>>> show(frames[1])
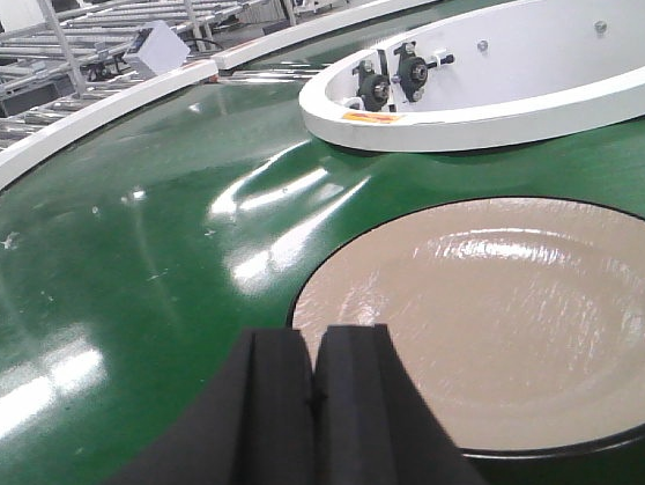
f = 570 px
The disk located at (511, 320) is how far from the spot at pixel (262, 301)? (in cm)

approximately 19.1 centimeters

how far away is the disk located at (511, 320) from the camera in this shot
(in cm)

approximately 31.6 centimeters

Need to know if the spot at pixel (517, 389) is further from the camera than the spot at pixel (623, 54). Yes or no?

no

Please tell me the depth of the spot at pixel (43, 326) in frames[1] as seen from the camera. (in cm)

approximately 48.8 centimeters

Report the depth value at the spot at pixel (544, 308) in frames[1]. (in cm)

approximately 31.8 centimeters

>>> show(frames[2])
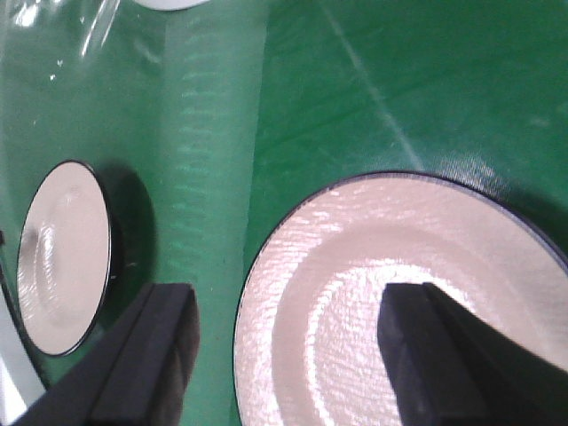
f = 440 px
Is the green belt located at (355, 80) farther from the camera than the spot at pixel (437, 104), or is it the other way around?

the green belt located at (355, 80)

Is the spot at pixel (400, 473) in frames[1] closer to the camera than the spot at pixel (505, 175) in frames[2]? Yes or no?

yes

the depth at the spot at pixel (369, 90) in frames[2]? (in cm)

approximately 32.1 centimeters

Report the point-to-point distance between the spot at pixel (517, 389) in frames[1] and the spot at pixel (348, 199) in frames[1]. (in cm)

approximately 30.8 centimeters

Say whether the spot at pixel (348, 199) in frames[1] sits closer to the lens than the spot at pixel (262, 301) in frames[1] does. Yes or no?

no

